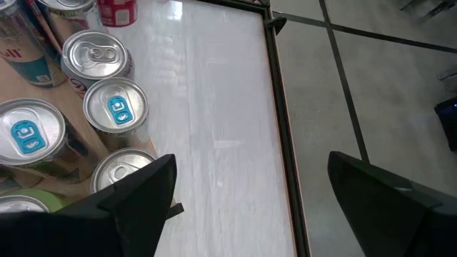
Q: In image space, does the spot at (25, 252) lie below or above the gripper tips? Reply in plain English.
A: In the image, the spot at (25, 252) is below the gripper tips.
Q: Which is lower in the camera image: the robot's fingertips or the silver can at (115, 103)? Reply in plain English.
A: In the camera image, the robot's fingertips appear lower than the silver can at (115, 103).
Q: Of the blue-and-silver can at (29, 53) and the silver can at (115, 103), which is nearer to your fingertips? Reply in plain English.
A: The nearer one: the silver can.
